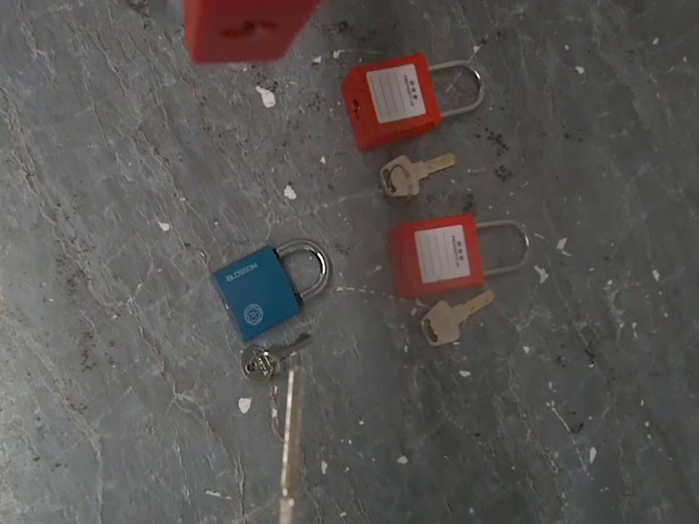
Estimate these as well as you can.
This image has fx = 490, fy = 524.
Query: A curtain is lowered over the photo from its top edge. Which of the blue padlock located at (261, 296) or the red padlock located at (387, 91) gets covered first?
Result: the red padlock
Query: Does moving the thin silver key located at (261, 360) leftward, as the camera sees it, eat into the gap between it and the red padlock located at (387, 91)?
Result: no
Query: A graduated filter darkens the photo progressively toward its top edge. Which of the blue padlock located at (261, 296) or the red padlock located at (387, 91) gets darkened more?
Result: the red padlock
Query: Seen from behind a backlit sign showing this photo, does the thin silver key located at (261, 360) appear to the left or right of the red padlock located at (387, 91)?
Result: right
